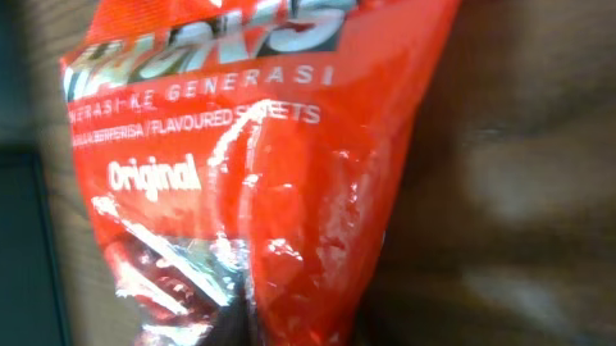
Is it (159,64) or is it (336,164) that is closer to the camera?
(336,164)

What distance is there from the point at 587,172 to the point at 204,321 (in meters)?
0.08

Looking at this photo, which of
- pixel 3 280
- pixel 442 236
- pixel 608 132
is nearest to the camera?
pixel 608 132

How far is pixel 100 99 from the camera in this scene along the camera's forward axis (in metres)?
0.10

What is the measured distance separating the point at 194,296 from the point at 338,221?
0.04 m

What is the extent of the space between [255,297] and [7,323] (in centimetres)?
20.7

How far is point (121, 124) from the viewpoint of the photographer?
0.322 ft

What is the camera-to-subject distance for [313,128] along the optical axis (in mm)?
72

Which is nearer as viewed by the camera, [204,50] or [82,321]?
[204,50]

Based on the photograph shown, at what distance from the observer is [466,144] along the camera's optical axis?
81 millimetres

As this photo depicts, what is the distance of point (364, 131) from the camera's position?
2.85 inches

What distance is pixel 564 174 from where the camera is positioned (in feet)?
0.24

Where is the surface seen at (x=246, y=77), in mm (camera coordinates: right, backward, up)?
(-12, -79, 18)

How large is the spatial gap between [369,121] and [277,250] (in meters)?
0.03

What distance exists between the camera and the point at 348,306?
0.254ft

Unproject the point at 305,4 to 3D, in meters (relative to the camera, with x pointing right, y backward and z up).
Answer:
(-0.001, -0.083, 0.033)

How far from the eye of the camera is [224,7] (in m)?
0.10

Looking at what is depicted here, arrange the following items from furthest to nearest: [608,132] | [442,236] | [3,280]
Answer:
[3,280], [442,236], [608,132]

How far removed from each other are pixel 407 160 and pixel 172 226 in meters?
0.06

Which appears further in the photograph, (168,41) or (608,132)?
(168,41)

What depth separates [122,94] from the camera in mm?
99

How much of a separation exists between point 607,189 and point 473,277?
0.03 m

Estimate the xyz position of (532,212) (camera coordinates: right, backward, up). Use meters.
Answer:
(0.041, -0.076, -0.007)
